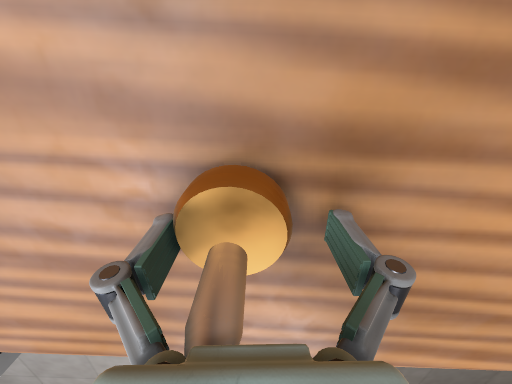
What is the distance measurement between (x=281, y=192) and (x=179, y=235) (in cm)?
6.4

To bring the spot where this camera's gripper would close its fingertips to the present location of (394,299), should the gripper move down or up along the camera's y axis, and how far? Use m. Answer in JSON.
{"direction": "down", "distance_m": 0.021}

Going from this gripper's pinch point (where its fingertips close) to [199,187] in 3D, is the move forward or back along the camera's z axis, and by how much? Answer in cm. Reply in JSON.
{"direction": "back", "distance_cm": 3.0}

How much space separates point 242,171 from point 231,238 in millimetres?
39

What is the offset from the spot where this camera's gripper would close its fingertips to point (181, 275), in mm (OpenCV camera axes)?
(-62, 49, 37)

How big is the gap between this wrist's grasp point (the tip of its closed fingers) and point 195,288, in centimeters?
9.3

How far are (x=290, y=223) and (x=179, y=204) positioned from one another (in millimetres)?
63

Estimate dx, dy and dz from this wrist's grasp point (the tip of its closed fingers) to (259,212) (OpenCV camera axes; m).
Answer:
(0.004, -0.012, -0.027)

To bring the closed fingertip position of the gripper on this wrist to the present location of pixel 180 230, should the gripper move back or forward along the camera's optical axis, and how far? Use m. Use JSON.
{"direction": "back", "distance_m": 0.021}

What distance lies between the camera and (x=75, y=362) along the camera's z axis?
1.773 meters

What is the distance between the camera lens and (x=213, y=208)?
10.7 cm

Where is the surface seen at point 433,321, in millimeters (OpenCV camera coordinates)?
(173, 126, 195)

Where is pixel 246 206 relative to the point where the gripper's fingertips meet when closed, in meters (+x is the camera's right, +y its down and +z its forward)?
(-0.003, -0.015, -0.029)

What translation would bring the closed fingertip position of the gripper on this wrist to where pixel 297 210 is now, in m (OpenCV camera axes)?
(0.031, -0.010, 0.006)

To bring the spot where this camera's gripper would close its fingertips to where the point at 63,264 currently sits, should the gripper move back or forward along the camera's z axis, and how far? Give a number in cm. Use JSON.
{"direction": "forward", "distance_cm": 3.3}

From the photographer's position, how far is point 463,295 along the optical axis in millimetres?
178

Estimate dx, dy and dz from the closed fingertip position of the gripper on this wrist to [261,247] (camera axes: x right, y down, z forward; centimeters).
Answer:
(0.5, 1.0, -1.6)

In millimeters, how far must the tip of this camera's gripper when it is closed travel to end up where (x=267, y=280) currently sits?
67

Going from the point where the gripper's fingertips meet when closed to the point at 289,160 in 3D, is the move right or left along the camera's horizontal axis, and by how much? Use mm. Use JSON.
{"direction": "right", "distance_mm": 22}

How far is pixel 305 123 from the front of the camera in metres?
0.115
